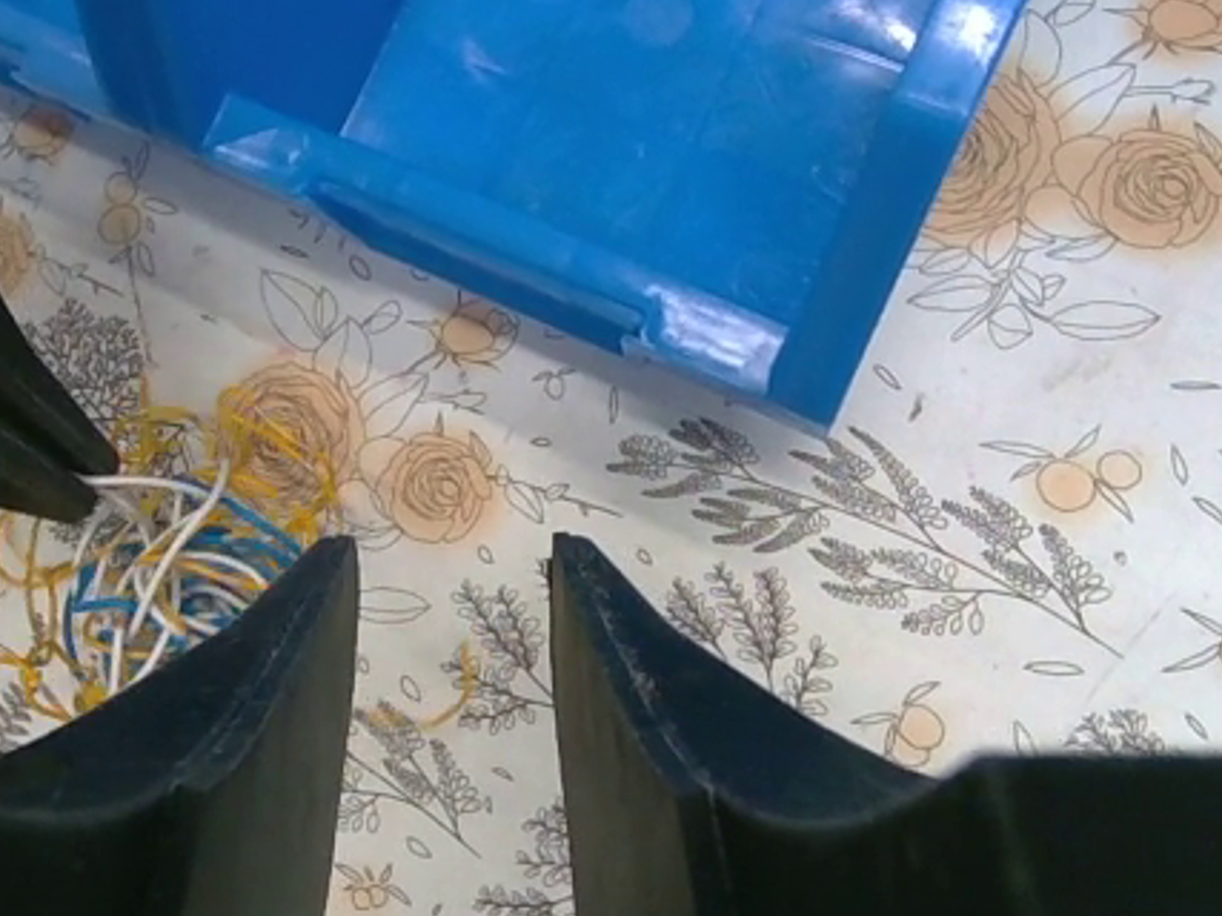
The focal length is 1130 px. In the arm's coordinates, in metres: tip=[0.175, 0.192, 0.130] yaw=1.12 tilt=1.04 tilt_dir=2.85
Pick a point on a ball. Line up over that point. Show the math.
Ball: at (161, 565)
Going straight down, the gripper lands at: (594, 572)
Error right in the image ≈ -0.111 m
Error up in the image ≈ 0.003 m
Image right, in the arm's axes = (cos(yaw), sin(yaw)) = (cos(1.12), sin(1.12)) = (0.436, 0.900)
Image up, in the arm's axes = (-sin(yaw), cos(yaw)) = (-0.900, 0.436)
Move = error right × image right + error up × image up = -0.111 × (0.436, 0.900) + 0.003 × (-0.900, 0.436) = (-0.051, -0.099) m
New position = tip + move = (0.175, 0.192) + (-0.051, -0.099) = (0.124, 0.093) m
Distance to move = √((-0.051)² + (-0.099)²) = 0.111 m
Lined up before the move (within 0.02 m)? 0.111 ≥ 0.02, so no
